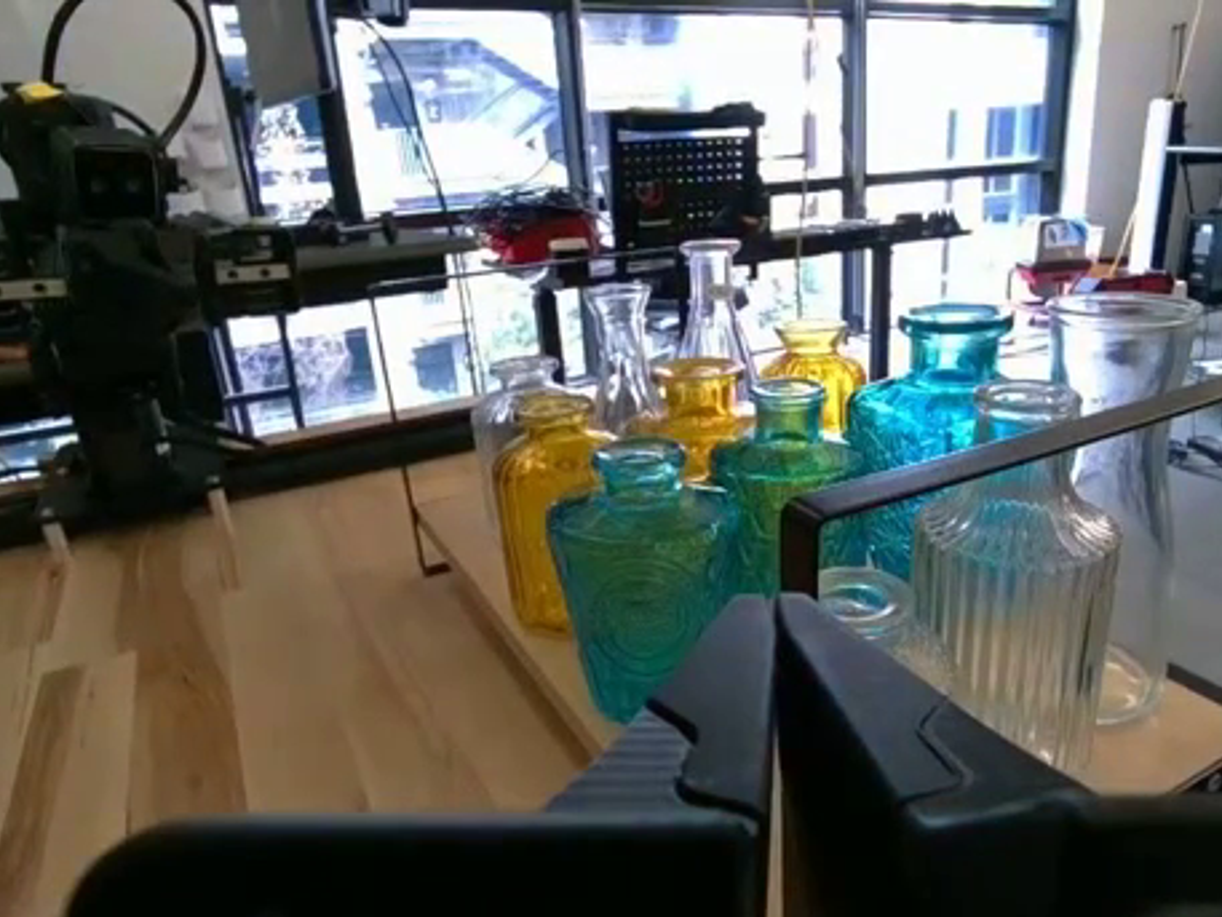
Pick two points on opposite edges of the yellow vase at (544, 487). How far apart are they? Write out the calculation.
Physical size ≈ 10.0 cm
Endpoints: (516, 613), (565, 396)
Apparent size = √((565 - 516)² + (613 - 396)²) = 222 px
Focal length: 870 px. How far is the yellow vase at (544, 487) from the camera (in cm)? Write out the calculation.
Distance from the camera = focal length × physical size / apparent size = 870 × 10.0 / 222 = 39.2 cm
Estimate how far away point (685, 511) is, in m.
0.297
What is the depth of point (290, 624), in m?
0.498
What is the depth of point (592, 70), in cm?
377.1
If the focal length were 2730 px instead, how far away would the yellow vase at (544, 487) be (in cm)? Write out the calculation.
Distance from the camera = focal length × physical size / apparent size = 2730 × 10.0 / 222 = 123.0 cm
